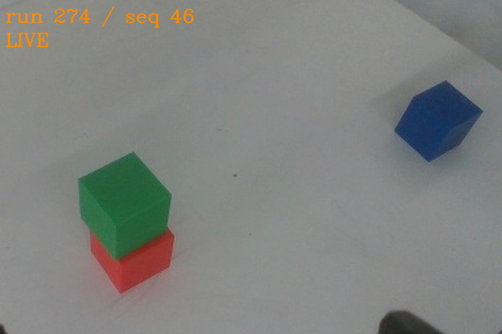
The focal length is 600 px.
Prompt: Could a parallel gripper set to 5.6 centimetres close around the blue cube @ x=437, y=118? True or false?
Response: false

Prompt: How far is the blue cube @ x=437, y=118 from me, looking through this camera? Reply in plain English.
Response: Measured from the camera, the blue cube @ x=437, y=118 is 59.7 centimetres away.

